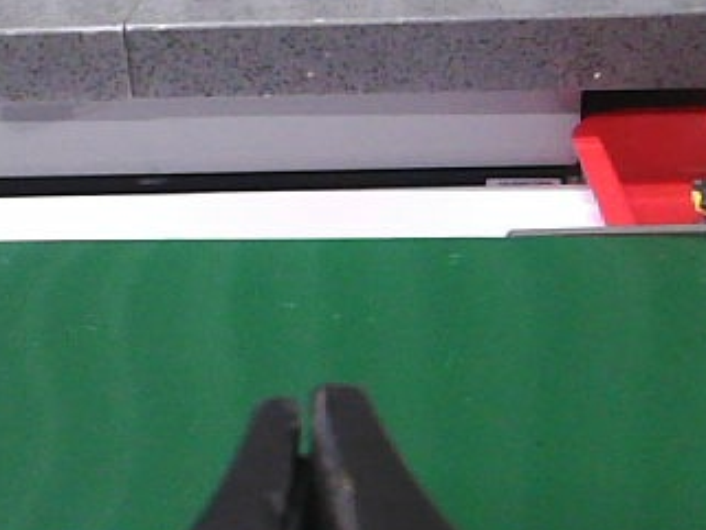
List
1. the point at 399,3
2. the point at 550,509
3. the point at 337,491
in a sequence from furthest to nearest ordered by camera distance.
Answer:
the point at 399,3 → the point at 550,509 → the point at 337,491

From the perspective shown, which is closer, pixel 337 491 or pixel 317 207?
pixel 337 491

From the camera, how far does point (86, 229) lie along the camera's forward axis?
537mm

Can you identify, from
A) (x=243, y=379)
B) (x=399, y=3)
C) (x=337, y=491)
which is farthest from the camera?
(x=399, y=3)

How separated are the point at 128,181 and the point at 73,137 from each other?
0.124ft

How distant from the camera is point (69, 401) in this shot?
307 millimetres

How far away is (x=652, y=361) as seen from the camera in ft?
1.03

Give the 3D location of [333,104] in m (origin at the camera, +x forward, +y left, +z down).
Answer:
(0.538, 0.010, -0.081)

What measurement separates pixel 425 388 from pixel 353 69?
248mm

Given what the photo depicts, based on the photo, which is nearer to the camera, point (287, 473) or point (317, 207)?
point (287, 473)

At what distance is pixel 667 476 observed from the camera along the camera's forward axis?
273 mm

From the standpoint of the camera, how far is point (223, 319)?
0.34m

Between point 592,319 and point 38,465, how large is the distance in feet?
0.54

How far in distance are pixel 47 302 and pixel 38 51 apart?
8.40 inches

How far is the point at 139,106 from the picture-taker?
54.4cm

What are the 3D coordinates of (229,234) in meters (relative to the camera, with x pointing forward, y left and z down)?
(0.525, 0.060, -0.015)

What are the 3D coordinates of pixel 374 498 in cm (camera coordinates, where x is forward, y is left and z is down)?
(9.1, -0.2, 1.9)

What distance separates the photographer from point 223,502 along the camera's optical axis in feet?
0.30

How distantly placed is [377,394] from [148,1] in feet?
1.05

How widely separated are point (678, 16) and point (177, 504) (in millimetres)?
343

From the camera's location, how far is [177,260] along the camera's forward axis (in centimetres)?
37.0

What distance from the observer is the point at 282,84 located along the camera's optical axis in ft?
1.72
